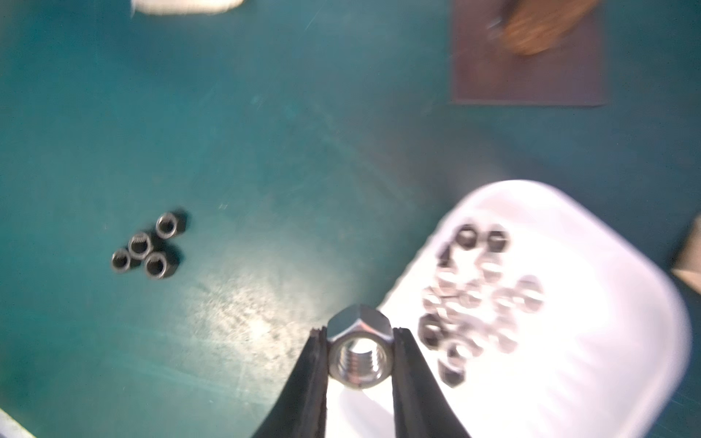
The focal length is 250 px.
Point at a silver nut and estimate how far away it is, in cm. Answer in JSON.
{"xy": [359, 329], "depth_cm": 8.4}
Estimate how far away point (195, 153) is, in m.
0.252
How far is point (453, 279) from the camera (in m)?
0.225
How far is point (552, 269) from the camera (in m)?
0.218
